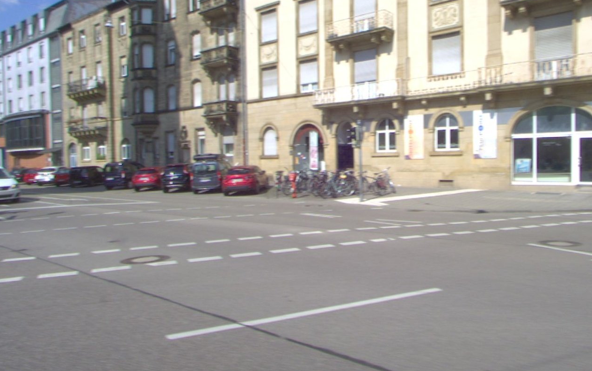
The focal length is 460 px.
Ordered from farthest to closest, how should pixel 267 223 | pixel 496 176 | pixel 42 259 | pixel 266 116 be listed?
1. pixel 266 116
2. pixel 496 176
3. pixel 267 223
4. pixel 42 259

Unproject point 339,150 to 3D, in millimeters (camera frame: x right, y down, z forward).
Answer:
(2637, -2018, 27383)

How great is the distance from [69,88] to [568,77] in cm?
5054

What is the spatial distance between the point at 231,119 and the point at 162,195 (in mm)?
8608

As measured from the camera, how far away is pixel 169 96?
39.6 metres

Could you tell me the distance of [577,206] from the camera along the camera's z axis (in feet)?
49.2

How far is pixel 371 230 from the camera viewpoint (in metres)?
10.7

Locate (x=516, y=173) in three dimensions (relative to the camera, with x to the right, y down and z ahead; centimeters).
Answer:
(1202, -65, 2385)

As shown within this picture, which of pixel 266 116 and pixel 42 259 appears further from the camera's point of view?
pixel 266 116

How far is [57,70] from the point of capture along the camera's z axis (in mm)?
55775

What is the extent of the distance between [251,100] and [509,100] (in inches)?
700

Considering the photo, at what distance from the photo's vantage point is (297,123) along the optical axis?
29351 millimetres

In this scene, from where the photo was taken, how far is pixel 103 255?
8.72 m

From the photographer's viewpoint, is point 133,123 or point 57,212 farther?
point 133,123

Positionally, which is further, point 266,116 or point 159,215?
point 266,116

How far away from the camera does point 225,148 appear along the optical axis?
34951 mm

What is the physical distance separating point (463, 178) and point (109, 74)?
1432 inches

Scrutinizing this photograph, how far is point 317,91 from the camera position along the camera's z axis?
1116 inches

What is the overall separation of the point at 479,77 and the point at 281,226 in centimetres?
1384

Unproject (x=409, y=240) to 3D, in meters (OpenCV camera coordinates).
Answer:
(2.31, 1.07, 9.17)

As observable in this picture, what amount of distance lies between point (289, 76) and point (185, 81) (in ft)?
37.6

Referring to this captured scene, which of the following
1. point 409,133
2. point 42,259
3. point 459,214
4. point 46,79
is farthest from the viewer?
point 46,79

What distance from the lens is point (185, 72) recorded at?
37644mm
